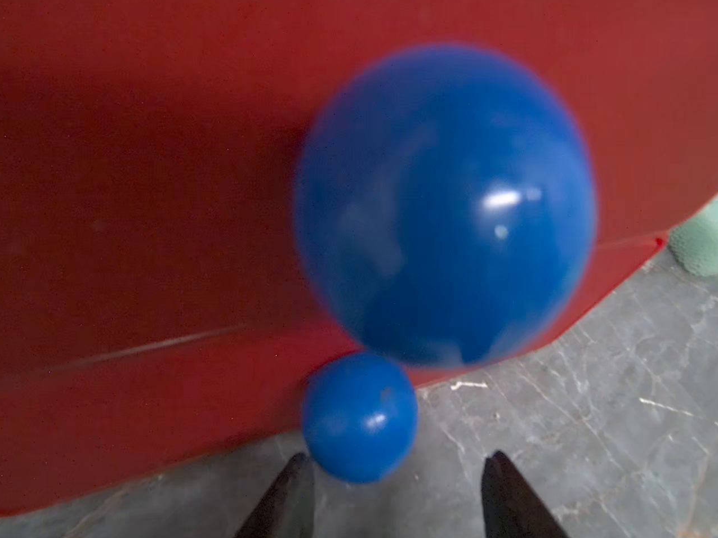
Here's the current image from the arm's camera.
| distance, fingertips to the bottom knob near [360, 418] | 17 millimetres. |
